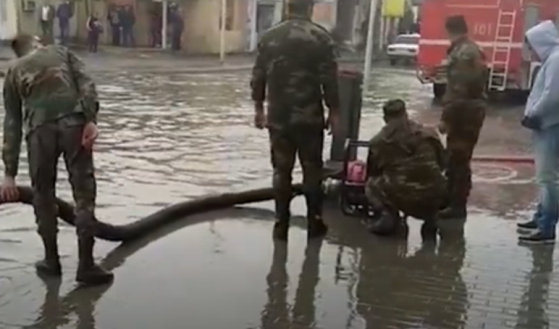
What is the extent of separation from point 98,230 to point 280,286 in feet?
4.58

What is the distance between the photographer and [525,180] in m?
10.4

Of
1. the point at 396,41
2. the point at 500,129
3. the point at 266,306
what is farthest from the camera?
the point at 396,41

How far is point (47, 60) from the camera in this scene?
18.5ft

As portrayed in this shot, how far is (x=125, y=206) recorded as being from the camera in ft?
27.7

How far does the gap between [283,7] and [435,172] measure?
72.8 inches

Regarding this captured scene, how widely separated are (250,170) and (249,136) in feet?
9.53

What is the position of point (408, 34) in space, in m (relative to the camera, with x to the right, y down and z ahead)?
(6.07, -6.13, 41.78)

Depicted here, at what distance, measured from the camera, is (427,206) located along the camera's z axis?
23.6ft

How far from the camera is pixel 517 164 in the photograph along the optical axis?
11.6 m

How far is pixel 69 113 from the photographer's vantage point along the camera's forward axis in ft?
18.4

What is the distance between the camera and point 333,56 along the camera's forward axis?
22.4 ft

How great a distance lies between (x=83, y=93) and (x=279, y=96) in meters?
1.71

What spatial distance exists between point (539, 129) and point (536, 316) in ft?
6.54

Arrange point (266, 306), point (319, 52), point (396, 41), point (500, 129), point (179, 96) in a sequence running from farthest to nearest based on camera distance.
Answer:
point (396, 41) > point (179, 96) > point (500, 129) > point (319, 52) > point (266, 306)

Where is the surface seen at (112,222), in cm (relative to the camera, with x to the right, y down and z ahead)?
(-146, 51, 775)

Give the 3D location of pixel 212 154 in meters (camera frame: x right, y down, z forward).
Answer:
(-0.89, -0.13, 11.63)

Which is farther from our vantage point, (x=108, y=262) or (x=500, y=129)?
(x=500, y=129)

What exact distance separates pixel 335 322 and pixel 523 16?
15.4 metres

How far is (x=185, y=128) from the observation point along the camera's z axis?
1392 centimetres

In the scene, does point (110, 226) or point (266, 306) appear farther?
point (110, 226)

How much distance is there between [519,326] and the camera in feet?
17.8

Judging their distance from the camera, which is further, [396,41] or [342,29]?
[396,41]
